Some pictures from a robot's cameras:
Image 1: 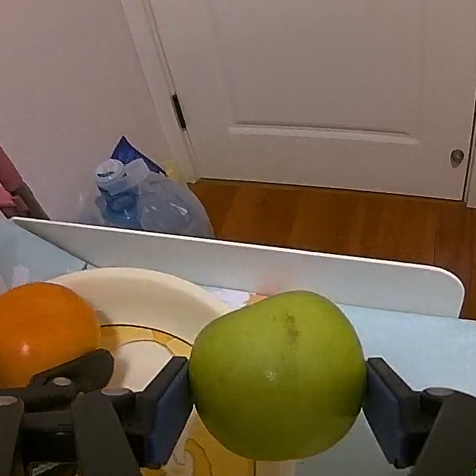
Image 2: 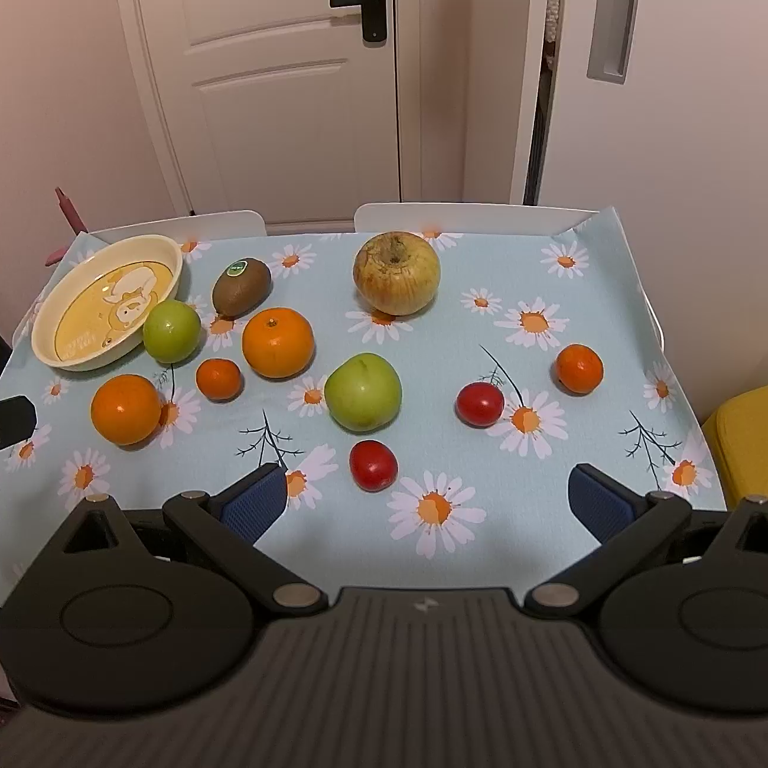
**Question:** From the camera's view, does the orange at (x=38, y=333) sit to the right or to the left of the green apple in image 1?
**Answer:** left

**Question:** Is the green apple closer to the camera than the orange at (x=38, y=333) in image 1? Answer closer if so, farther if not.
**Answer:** closer

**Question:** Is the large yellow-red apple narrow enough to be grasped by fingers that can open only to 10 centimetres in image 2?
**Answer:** Yes

